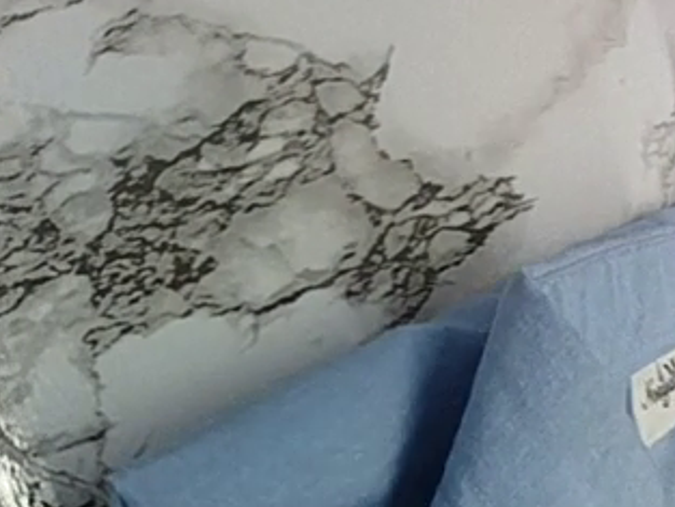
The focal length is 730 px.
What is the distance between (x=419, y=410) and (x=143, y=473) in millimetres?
51

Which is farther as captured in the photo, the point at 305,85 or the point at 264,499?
the point at 305,85

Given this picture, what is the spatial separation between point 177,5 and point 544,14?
125 millimetres

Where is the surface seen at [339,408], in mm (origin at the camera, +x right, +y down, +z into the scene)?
(0, 26, 122)

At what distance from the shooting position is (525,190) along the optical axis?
194 mm

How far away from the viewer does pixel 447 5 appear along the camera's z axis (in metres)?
0.184

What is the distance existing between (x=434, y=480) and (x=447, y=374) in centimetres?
2.0

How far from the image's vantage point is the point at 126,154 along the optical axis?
0.412ft

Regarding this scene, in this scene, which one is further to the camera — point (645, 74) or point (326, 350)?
point (645, 74)

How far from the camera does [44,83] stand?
11.8 centimetres

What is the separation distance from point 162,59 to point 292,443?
0.075 meters

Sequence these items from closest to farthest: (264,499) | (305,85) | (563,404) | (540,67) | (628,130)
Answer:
(264,499) < (563,404) < (305,85) < (540,67) < (628,130)

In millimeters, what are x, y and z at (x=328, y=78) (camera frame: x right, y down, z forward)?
(-2, -38, 156)

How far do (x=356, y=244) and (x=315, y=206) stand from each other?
0.013m

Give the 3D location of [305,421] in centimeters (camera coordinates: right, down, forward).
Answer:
(-0.5, 2.8, 11.8)

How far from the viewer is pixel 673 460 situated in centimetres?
17.7

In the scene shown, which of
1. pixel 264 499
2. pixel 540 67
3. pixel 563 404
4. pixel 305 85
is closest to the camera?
pixel 264 499

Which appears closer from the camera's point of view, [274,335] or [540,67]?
[274,335]

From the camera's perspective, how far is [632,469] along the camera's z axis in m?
0.147

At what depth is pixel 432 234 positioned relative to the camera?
17.0 centimetres

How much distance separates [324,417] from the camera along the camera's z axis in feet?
0.392

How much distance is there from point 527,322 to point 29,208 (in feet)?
0.289

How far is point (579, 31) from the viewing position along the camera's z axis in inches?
8.81
